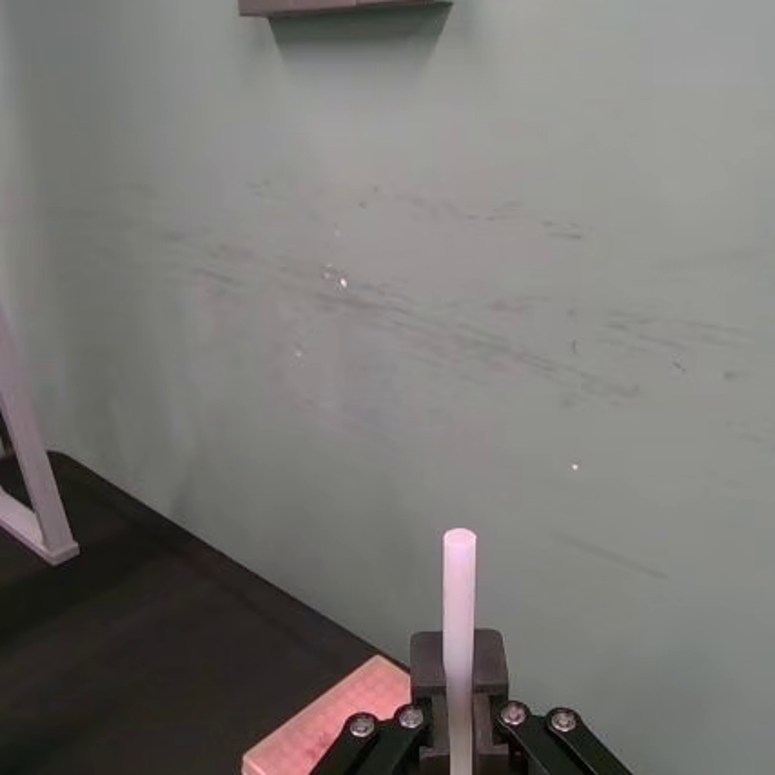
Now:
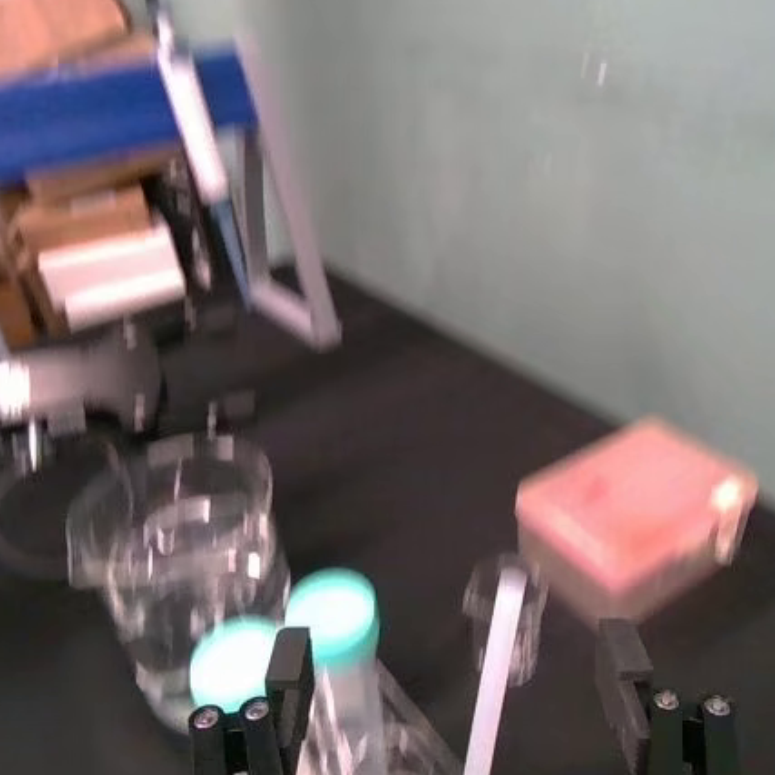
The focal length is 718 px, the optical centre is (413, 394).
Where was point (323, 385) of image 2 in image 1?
[51, 617]
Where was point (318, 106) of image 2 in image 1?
[76, 275]
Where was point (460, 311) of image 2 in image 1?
[223, 486]
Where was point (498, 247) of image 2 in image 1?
[258, 429]
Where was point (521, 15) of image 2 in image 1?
[272, 226]
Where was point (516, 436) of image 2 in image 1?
[255, 668]
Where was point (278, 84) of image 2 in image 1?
[33, 248]
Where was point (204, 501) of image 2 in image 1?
out of view
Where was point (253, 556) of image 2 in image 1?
out of view
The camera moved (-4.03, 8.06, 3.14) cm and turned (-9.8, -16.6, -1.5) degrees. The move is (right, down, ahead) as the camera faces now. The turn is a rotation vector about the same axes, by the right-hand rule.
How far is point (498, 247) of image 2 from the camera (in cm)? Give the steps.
Match in image 1: (258, 429)
Lens distortion: small
With the camera's turn undone = (258, 429) rotated by (9.8, 16.6, 1.5) degrees = (469, 304)
Shift in y = 304 - 247 = 57 px
Pixels from centre = 304 - 394 = -90 px
Depth = (focal length · move down - pixels from centre · move ahead) / shift = (718 · 8.06 - (-90) · 3.14) / 57 = (5787.08 - (-282.6)) / 57 = 6069.68 / 57 = 106.5 cm
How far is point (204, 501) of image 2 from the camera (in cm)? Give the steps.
Match in image 1: out of view, so can't triangulate
Estimated depth ≈ 38.0 cm
